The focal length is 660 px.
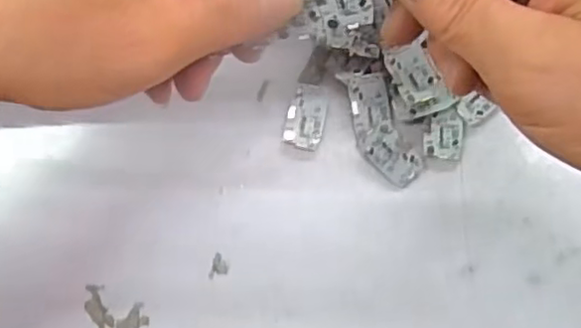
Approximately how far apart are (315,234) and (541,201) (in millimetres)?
109

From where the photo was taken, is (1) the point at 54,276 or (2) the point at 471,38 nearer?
(2) the point at 471,38

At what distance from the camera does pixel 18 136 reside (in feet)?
1.070

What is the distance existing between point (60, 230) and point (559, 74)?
235 mm

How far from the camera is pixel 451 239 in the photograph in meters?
0.310

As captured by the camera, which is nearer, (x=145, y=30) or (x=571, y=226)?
(x=145, y=30)

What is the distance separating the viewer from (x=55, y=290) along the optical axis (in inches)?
12.42

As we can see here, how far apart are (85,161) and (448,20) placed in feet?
0.640

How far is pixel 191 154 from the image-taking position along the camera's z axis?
0.318 metres

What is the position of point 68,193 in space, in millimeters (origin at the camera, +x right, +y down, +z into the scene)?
(-105, 13, 317)

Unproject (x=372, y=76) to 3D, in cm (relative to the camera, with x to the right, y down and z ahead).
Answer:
(3.9, -4.2, 31.2)

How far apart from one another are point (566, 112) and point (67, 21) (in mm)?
139

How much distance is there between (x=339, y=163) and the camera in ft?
1.029

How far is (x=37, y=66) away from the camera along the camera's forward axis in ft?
0.586

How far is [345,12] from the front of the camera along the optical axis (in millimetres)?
220

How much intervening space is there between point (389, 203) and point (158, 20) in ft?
0.527

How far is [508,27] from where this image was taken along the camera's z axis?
18.4cm

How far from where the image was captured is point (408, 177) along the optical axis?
12.17 inches

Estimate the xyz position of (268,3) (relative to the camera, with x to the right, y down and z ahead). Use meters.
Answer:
(-0.007, -0.052, 0.213)

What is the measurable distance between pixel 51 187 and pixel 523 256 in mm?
225
